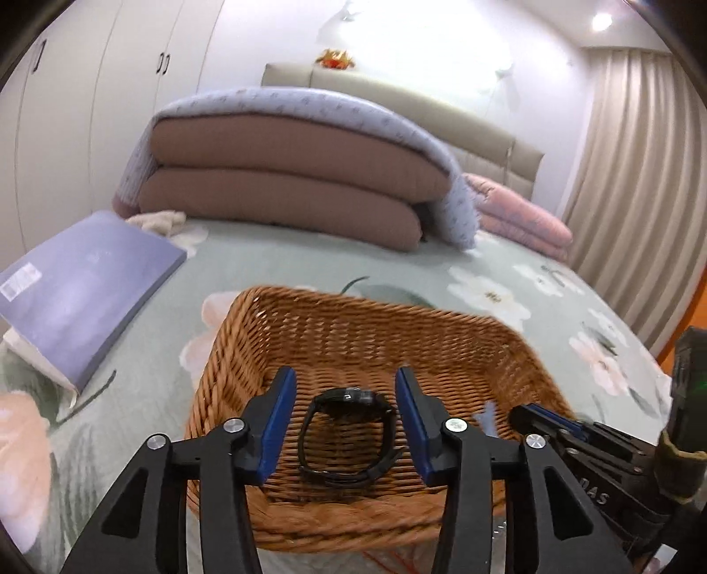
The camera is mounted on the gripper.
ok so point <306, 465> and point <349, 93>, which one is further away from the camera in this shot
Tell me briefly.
Looks like point <349, 93>.

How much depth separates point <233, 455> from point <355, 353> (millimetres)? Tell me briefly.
Something like 186 millimeters.

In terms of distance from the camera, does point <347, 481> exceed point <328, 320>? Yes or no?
No

